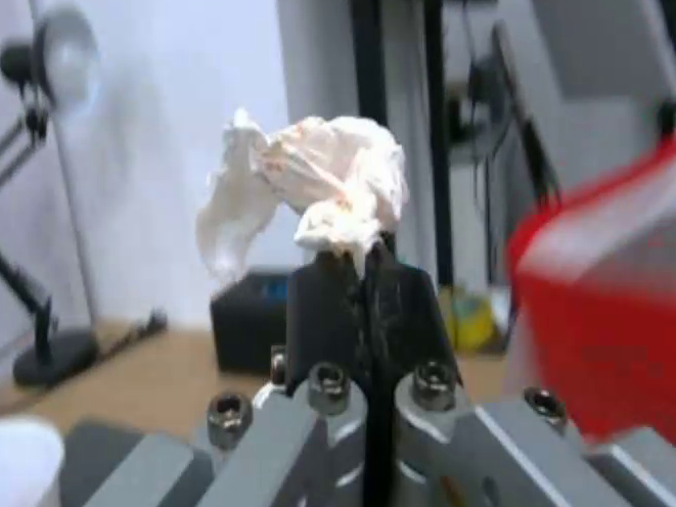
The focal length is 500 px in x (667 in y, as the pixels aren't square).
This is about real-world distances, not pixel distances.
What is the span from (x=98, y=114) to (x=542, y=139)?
93.64 inches

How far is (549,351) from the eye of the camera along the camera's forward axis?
0.500 feet

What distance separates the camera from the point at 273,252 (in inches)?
33.19

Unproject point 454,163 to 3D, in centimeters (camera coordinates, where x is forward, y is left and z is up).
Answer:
(177.9, -40.5, 23.9)

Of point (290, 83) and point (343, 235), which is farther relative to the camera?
point (290, 83)

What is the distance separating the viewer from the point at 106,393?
767 mm

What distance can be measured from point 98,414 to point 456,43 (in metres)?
2.423

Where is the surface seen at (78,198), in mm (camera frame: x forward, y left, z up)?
(1006, 545, 86)

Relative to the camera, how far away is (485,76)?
7.908 feet

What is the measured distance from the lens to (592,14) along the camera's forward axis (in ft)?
5.084

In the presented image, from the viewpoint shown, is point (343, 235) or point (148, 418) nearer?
point (343, 235)

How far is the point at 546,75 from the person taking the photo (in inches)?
104.06

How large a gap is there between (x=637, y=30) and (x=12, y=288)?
161.8 cm

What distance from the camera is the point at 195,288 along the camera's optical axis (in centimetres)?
92.6

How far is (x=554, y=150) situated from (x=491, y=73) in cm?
54.8

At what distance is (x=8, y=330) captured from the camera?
3.740 feet

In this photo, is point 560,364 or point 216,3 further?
point 216,3

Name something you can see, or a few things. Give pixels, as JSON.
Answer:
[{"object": "tissue", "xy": [315, 184]}]
